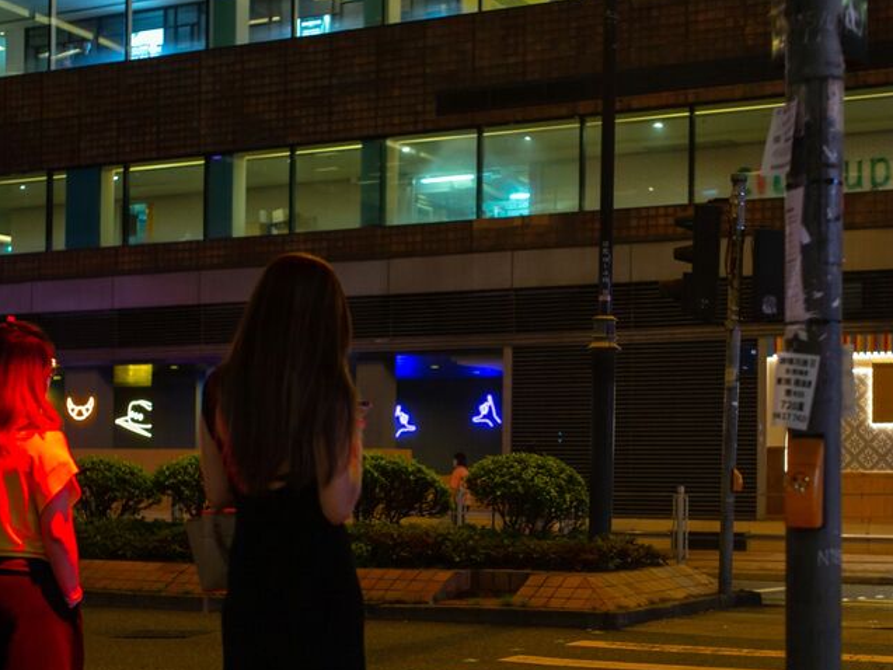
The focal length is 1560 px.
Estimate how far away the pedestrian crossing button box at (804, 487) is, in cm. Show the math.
Endpoints: (804, 435), (803, 530)
Real size ≈ 25.3 cm
Apparent size = √((804 − 803)² + (530 − 435)²) = 95 px
Distance = focal length × real size / apparent size = 1560 × 25.3 / 95 = 415.5 cm
